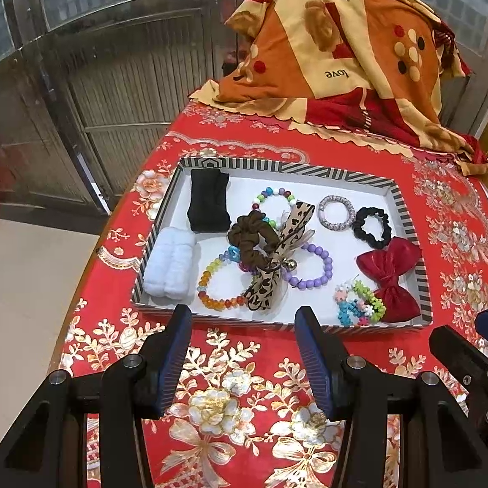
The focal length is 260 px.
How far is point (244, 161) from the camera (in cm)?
35.7
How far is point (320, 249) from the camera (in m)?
0.309
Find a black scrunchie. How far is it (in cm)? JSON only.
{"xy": [366, 211], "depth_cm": 33.8}
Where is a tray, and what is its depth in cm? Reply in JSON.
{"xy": [309, 183], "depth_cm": 37.5}
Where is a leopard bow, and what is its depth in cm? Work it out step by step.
Location: (265, 284)
Edge pixels: (252, 310), (311, 205)
Span in the image = sqrt((311 - 252)^2 + (310 - 205)^2) = 120 px
Physical span: about 13.1 cm
Depth = focal length * physical span / span in the image = 260 * 13.1 / 120 = 28.4 cm
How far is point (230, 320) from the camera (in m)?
0.241
